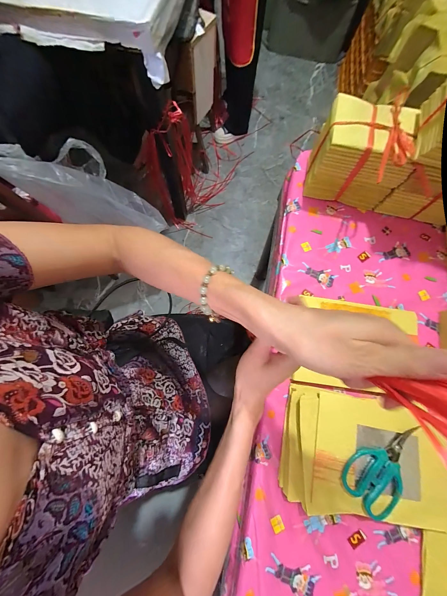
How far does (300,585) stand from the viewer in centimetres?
34.6

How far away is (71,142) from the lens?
77.6 cm

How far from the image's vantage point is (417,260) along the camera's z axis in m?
0.497

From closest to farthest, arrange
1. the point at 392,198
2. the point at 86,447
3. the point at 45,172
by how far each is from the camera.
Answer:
the point at 86,447 < the point at 392,198 < the point at 45,172

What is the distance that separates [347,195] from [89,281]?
1.228 metres

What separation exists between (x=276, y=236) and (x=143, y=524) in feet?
2.784

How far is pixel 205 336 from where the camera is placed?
24.80 inches

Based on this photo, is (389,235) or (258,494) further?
(389,235)

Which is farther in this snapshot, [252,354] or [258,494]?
[258,494]

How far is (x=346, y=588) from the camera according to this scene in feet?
1.149

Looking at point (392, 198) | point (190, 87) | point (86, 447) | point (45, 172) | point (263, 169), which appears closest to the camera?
point (86, 447)

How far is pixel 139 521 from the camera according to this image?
63.3 centimetres

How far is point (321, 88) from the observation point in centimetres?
167.5

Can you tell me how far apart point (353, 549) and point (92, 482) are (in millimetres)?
423

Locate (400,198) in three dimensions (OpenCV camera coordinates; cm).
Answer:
(36.6, -20.6, 47.5)

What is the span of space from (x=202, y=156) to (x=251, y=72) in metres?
0.473

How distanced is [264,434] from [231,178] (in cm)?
141.6

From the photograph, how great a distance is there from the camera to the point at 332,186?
18.93 inches

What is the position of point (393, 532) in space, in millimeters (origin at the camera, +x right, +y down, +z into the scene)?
(271, 374, 366)

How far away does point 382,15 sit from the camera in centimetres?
109.9

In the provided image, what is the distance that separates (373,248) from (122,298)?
3.648 ft

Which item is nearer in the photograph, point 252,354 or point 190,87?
point 252,354

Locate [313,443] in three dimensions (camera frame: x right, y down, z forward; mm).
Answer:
(148, 239, 375)
